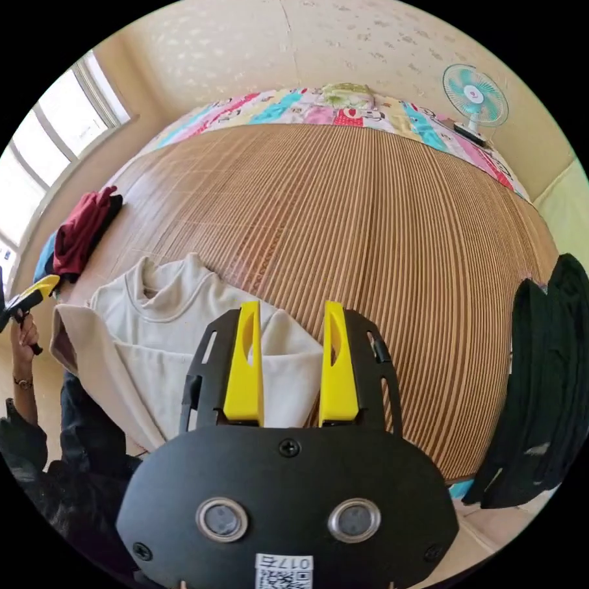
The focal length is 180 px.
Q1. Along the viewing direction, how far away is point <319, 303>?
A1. 247 millimetres

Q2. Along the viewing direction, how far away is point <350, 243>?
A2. 277 millimetres

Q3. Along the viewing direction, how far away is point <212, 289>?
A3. 260 millimetres

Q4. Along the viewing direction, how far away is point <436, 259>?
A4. 255 millimetres

